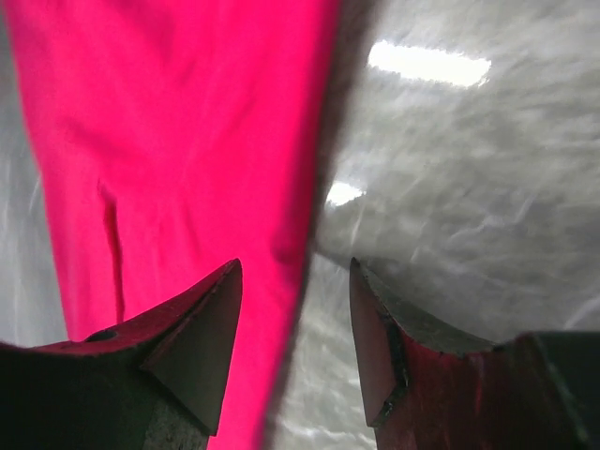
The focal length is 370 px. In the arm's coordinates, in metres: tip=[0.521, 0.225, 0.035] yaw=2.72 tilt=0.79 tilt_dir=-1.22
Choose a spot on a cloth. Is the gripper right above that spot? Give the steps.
Cloth: pixel (172, 112)
Going straight down, the gripper lands at: (315, 256)
Error right in the image ≈ -0.075 m
Error up in the image ≈ 0.059 m
Image right, in the arm's axes = (cos(yaw), sin(yaw)) = (cos(2.72), sin(2.72)) = (-0.912, 0.409)
Image up, in the arm's axes = (-sin(yaw), cos(yaw)) = (-0.409, -0.912)
Move = error right · image right + error up · image up = -0.075 · (-0.912, 0.409) + 0.059 · (-0.409, -0.912) = (0.044, -0.084) m
Goal = tip + move = (0.521, 0.225) + (0.044, -0.084) = (0.565, 0.141) m
Distance to move = √(0.044² + (-0.084)²) = 0.095 m
Lined up (within 0.02 m)? 0.095 ≥ 0.02, so no
